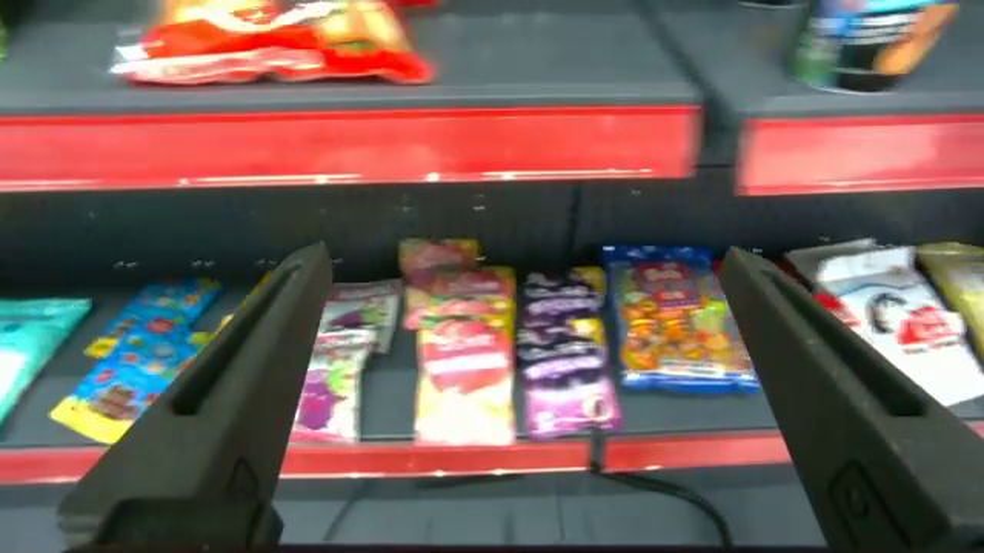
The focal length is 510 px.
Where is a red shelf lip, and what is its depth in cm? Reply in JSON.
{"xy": [886, 152], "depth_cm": 27.2}
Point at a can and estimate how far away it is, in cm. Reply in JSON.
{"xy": [866, 39], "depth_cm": 25.9}
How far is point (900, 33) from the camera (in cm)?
25.3
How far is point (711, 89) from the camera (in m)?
0.285
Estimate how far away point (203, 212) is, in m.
0.691
